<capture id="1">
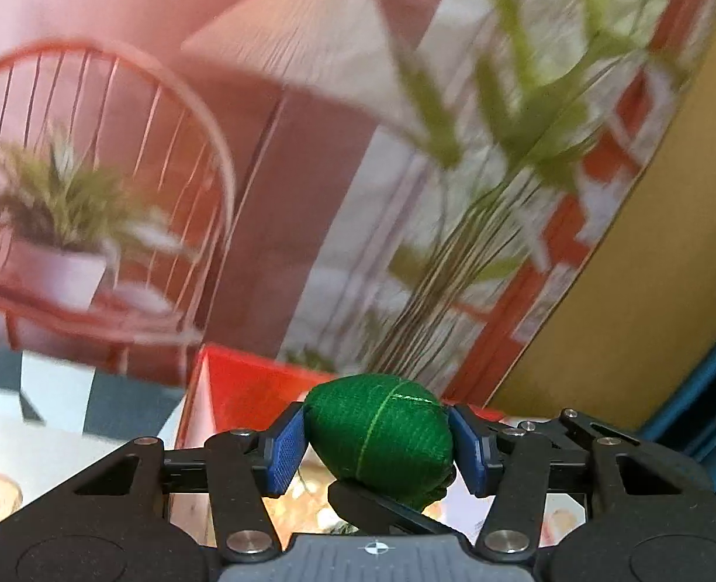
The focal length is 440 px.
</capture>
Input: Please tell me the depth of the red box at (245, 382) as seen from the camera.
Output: Around 35.8 cm.
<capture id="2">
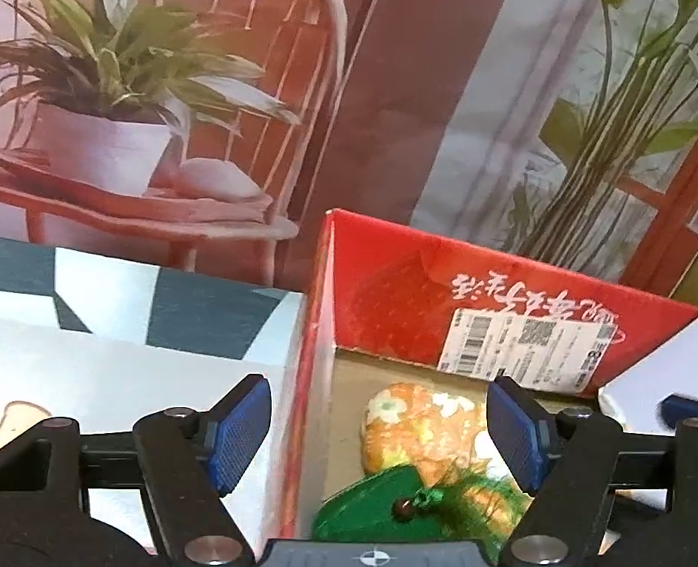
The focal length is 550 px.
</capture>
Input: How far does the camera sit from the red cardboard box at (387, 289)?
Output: I'd estimate 36.6 cm.
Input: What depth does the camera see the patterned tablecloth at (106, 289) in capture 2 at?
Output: Depth: 40.8 cm.
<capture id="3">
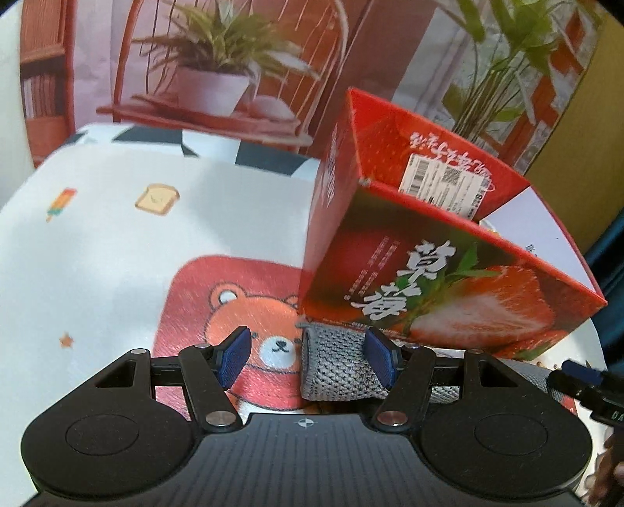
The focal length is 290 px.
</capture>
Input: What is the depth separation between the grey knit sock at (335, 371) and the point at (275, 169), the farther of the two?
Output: 21.2 cm more distance.
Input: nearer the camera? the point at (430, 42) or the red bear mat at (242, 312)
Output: The red bear mat at (242, 312) is the nearer one.
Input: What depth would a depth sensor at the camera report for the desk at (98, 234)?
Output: About 21.6 cm.
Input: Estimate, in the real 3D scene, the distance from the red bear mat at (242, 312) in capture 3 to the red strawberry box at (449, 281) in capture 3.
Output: Somewhere around 15.1 cm.
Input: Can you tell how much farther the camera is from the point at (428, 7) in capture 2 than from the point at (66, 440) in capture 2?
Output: I'd say 33.9 cm.
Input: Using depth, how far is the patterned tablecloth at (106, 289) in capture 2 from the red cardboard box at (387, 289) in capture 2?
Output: Around 22.2 cm, point to point.
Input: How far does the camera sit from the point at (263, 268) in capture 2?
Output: Its depth is about 61.1 cm.
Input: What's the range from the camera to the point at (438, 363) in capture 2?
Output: 40.3 cm, roughly.
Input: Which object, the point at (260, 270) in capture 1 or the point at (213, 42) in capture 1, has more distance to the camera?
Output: The point at (260, 270) in capture 1 is deeper.
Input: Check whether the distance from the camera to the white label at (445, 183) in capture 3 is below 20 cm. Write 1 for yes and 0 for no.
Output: 0
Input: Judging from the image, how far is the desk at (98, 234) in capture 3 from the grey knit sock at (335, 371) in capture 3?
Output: approx 23.4 cm
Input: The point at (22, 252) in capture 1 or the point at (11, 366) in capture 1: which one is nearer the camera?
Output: The point at (11, 366) in capture 1 is closer.
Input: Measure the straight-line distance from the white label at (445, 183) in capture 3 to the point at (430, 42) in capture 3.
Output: Somewhere around 27.7 cm.
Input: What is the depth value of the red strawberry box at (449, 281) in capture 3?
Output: Looks like 17.7 cm.
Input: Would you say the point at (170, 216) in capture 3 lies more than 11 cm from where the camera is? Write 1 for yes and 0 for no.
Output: 1
